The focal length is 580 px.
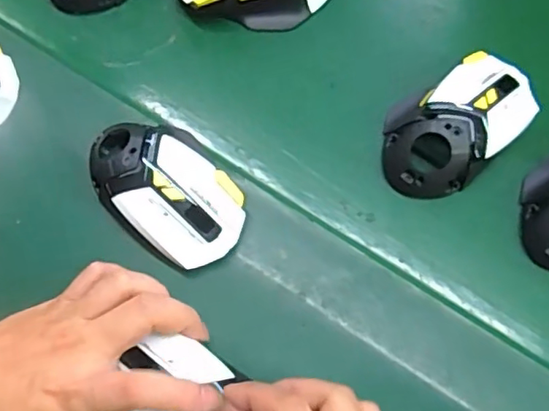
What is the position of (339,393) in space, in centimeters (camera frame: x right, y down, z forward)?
(3.4, 10.0, 30.2)

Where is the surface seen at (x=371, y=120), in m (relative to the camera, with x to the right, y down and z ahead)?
(0.071, -0.061, 0.428)

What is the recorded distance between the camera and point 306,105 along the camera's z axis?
43.6 centimetres

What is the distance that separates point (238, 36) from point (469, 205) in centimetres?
21.2

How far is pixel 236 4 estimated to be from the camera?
0.44m

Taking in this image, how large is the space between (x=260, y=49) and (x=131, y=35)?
9.8 centimetres

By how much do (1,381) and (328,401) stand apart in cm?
17.9

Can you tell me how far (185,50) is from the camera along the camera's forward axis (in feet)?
1.46

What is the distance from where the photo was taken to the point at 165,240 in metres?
0.36

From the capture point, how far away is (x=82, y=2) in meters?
0.44

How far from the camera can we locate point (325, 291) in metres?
0.38

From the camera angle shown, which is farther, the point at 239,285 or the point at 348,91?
the point at 348,91

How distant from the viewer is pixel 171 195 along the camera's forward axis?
35.8 cm

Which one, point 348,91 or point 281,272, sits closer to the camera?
point 281,272

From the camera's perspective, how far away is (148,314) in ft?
1.08

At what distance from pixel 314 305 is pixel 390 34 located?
22.0cm

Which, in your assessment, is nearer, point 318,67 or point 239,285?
point 239,285

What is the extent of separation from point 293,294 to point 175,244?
0.08m

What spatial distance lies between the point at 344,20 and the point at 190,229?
21.2 cm

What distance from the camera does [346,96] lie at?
439 mm

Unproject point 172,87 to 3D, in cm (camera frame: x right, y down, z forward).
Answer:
(-7.6, -8.8, 43.6)
